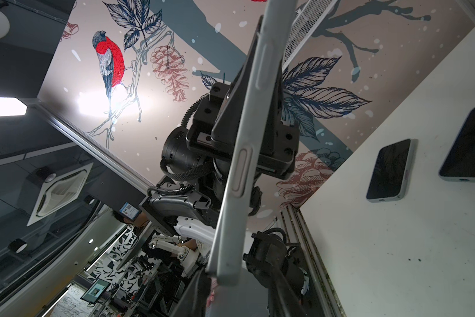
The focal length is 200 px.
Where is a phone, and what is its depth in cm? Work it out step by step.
Pixel: (395, 158)
Edges: (374, 165), (409, 175)
Apparent size = sqrt((409 - 374)**2 + (175 - 165)**2) = 36 px
True size ~ 7.4 cm
Distance from the camera = focal length * true size / apparent size = 200 * 7.4 / 36 = 41.1 cm
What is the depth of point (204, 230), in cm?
42.0
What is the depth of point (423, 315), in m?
0.251
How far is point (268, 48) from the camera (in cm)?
7.8
